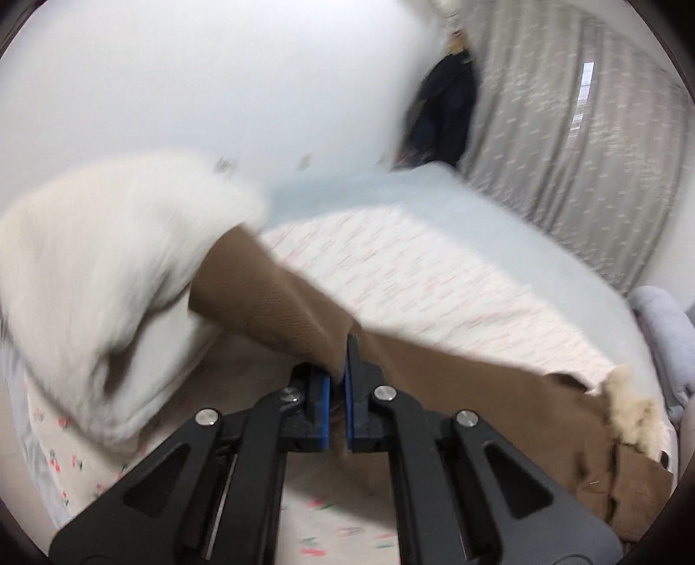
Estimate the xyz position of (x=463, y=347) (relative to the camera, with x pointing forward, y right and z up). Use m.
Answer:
(0.316, 0.167, -0.093)

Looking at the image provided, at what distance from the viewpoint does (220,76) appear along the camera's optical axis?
71.7 centimetres

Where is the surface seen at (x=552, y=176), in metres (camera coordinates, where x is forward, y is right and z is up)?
(1.459, 1.670, 0.783)

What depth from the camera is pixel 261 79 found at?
2.778 ft

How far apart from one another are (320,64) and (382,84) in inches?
21.53

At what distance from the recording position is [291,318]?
0.098 m

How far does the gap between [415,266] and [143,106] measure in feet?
3.213

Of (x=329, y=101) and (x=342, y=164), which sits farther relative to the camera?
(x=342, y=164)

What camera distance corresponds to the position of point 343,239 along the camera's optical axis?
1.470 ft

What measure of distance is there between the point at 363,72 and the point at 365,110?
25.9 centimetres

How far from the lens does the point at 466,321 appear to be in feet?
1.170

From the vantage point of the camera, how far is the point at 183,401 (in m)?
0.172

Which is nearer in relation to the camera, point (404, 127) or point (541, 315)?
point (541, 315)

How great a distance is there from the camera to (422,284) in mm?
405

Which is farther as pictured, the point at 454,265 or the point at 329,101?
the point at 329,101

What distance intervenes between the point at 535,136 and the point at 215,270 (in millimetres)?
2313

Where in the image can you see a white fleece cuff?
(100, 283)

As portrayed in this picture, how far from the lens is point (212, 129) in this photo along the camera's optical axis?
84.6cm
